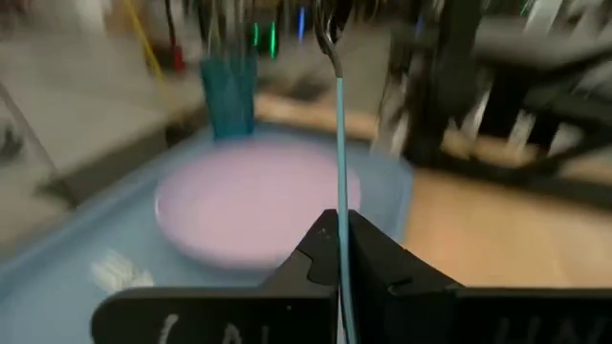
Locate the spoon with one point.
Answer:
[340, 124]

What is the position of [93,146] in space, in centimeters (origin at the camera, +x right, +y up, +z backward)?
(-142.2, 18.8, -202.8)

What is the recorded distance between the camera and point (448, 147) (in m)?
0.51

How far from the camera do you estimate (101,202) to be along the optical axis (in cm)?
37.8

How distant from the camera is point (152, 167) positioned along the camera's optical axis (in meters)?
0.44

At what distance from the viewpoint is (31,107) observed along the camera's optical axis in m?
2.47

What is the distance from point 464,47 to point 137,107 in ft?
9.04

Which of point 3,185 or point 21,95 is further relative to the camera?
point 21,95

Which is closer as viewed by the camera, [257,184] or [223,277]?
[223,277]

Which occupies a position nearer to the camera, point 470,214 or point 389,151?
point 470,214

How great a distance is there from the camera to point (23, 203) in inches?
60.40

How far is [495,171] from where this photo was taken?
0.47 m

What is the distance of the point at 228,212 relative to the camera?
38.4 cm

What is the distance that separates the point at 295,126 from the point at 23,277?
16.46 inches

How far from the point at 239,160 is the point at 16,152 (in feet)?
7.47

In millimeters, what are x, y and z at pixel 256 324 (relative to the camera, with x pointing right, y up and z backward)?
(-6, -17, -35)

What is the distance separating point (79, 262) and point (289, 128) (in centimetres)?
36.2

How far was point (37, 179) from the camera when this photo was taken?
171.6 cm
